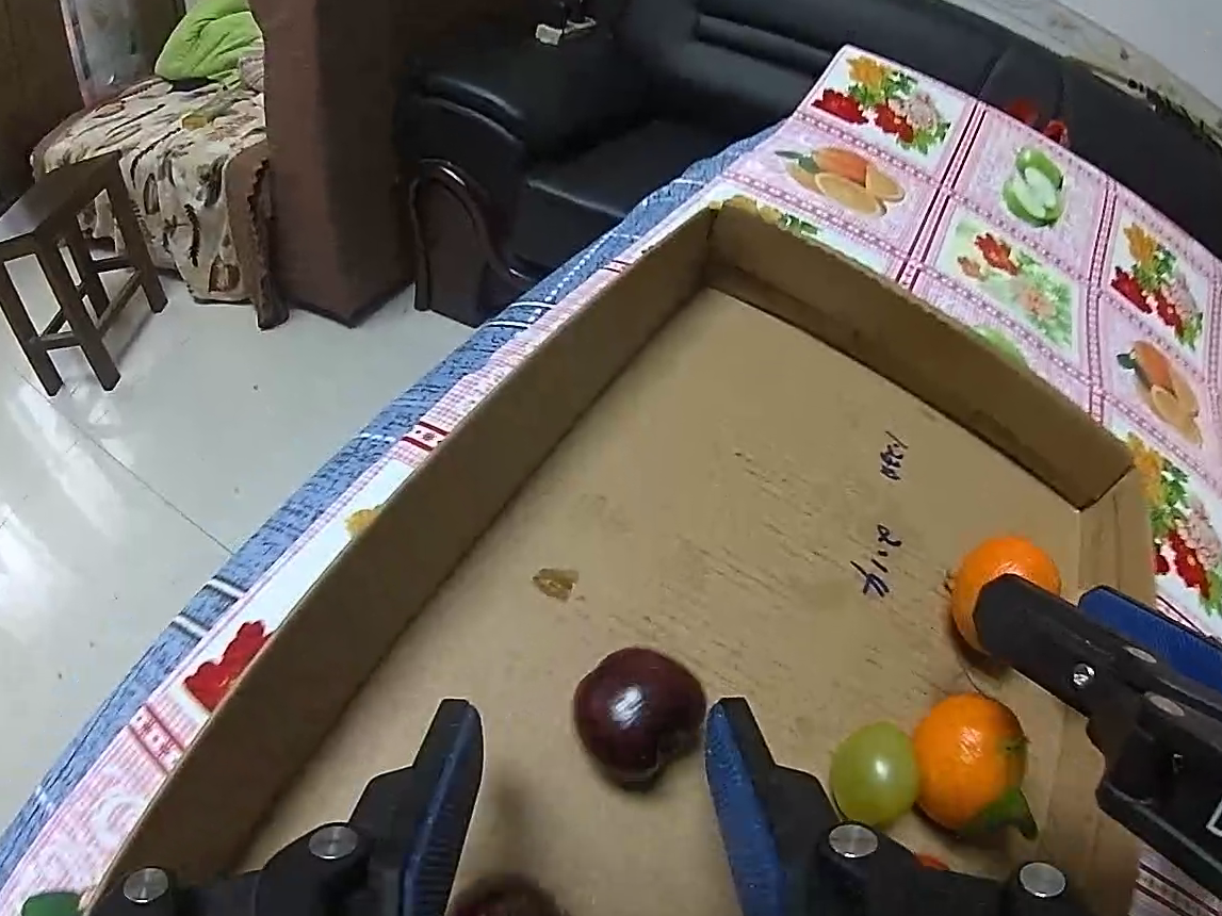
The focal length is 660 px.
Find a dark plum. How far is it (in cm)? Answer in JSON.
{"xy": [636, 717], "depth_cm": 13.6}
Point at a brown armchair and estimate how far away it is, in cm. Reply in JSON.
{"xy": [348, 62], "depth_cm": 85.9}
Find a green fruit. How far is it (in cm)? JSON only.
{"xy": [876, 772], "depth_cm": 13.6}
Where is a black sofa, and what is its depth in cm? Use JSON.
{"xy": [732, 30], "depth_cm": 107.8}
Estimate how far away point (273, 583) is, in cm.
17.3
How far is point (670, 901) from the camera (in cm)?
13.5
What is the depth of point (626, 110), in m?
1.14
